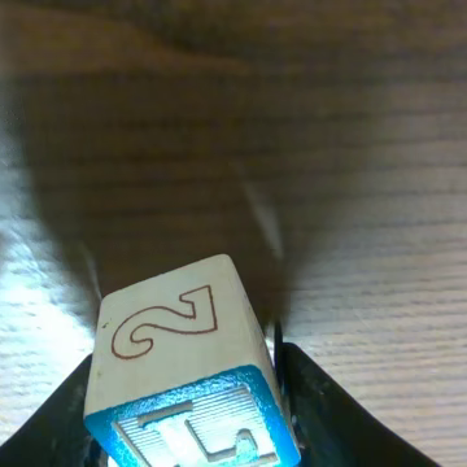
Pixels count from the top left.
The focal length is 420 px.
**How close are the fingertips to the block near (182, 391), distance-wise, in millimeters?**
28 mm

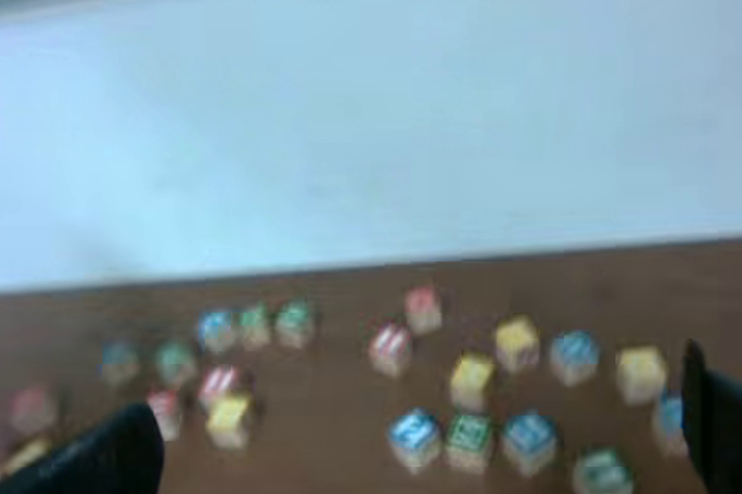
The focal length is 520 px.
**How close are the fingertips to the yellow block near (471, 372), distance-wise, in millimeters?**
395 mm

